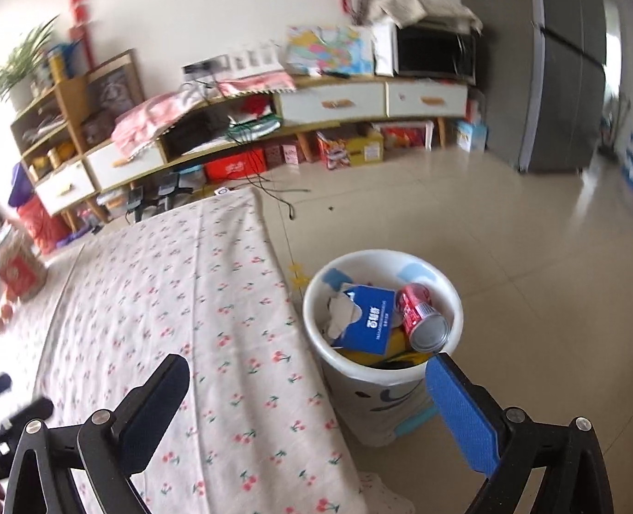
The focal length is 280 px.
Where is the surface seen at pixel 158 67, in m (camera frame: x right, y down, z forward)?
(-0.761, -0.957, 1.010)

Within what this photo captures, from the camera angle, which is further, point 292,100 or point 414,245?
point 292,100

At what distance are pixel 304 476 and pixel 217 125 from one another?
53.88 inches

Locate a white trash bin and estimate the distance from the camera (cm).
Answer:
(453, 315), 30.4 cm

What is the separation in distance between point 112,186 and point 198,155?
0.461 m

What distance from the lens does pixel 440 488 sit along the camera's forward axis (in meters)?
0.352

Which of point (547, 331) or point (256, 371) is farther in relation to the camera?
point (547, 331)

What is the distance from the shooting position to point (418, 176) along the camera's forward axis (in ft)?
3.805

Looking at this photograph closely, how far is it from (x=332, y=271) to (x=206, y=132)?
3.660ft

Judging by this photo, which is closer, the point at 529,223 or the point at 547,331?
the point at 547,331

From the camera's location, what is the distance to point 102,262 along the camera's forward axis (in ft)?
1.374

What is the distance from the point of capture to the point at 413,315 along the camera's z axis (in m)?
0.304

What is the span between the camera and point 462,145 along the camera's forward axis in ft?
4.612

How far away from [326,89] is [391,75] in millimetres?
312

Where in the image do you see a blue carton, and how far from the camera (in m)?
(371,322), 0.310 m

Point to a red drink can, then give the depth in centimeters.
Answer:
(422, 317), 29.2 centimeters

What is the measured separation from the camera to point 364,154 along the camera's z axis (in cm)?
122.9

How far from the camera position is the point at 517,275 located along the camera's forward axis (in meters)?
0.709

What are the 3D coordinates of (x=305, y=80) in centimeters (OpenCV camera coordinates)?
(-4.2, -76.3, 105.8)

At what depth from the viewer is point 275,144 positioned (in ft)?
4.209
